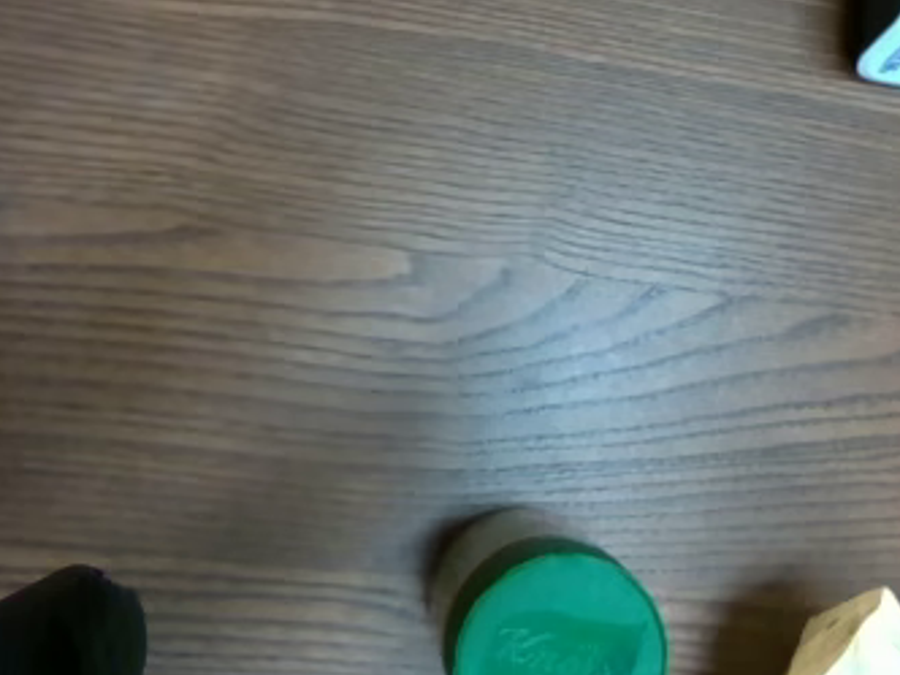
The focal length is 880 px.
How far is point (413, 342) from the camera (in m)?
0.341
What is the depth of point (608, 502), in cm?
35.2
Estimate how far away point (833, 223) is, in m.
0.380
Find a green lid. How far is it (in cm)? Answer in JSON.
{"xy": [559, 635], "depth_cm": 25.9}
